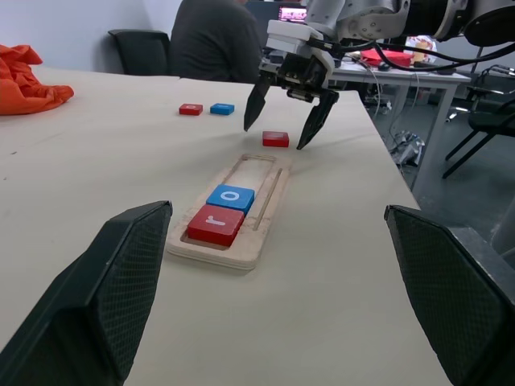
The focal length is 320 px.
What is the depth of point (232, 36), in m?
0.917
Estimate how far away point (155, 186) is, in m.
0.280
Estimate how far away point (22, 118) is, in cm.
44.1
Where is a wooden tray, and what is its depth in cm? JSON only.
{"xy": [261, 173], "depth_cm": 29.2}
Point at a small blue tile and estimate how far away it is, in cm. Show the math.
Location: (233, 197)
Edges: (213, 192), (252, 203)
Size in the image = sqrt((252 - 213)^2 + (203 - 192)^2) = 41 px
True size: about 3.1 cm
Depth = focal length * true size / size in the image = 320 * 3.1 / 41 = 24.2 cm
